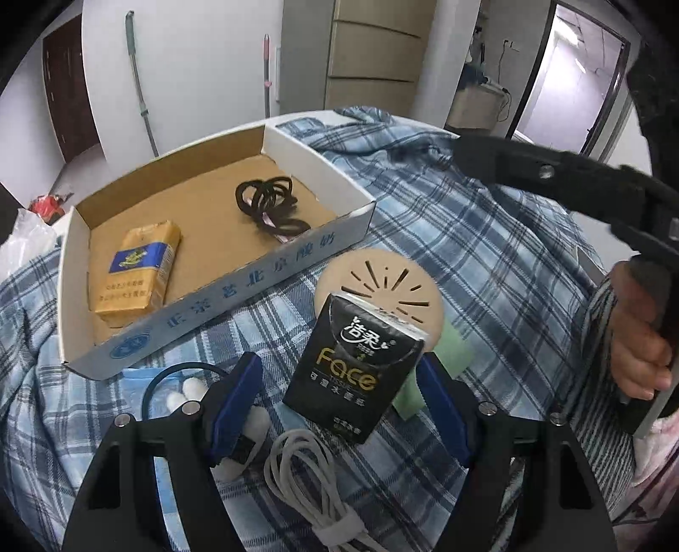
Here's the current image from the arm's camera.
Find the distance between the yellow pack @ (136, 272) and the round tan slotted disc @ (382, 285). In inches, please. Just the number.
6.6
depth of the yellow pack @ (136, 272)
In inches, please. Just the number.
5.5
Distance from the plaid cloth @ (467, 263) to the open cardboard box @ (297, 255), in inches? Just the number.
5.8
